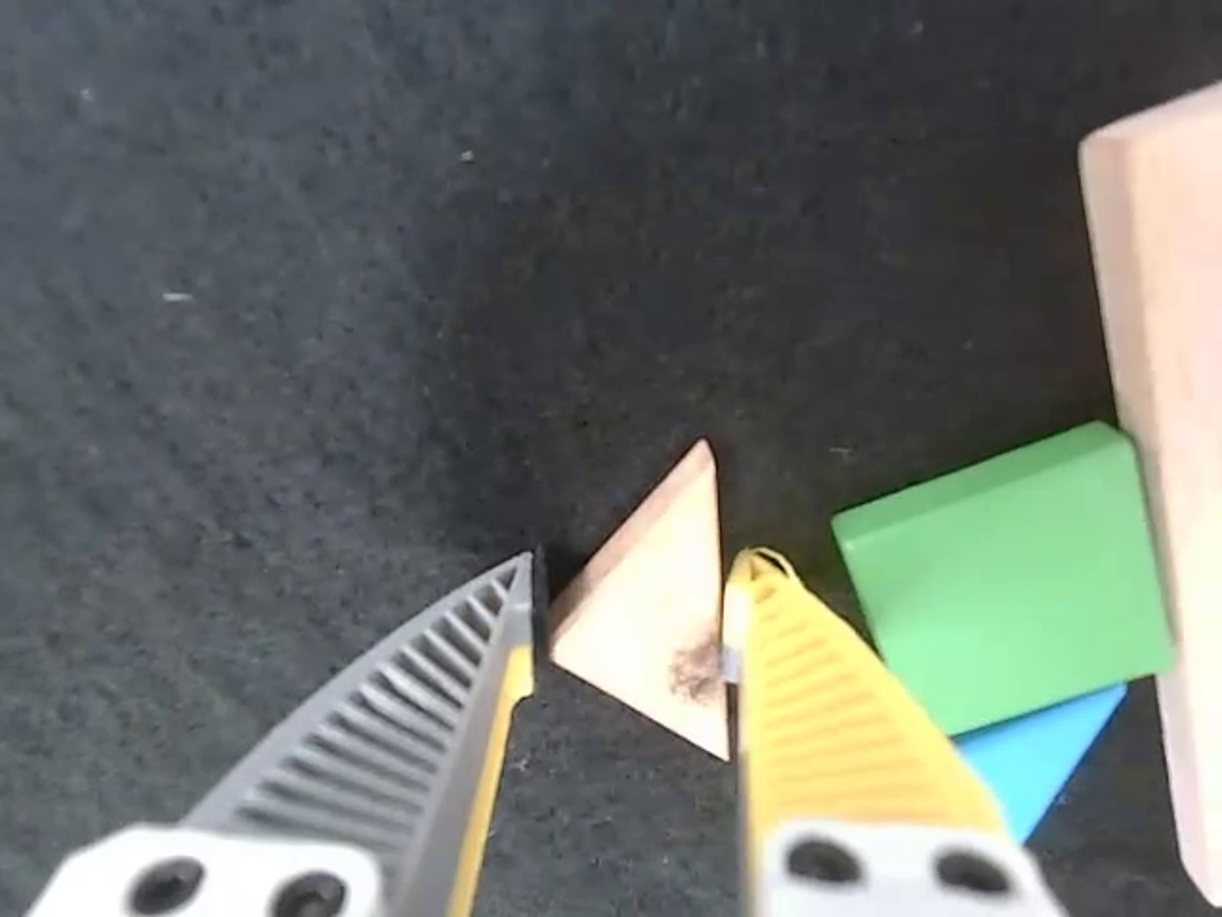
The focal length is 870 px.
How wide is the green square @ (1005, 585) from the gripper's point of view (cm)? 3.4 cm.
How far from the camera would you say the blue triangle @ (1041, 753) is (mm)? 117 mm.
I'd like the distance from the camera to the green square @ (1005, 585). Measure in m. 0.107 m.
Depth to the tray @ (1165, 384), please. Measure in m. 0.098 m.
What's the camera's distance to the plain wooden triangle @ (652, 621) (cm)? 11.2 cm.
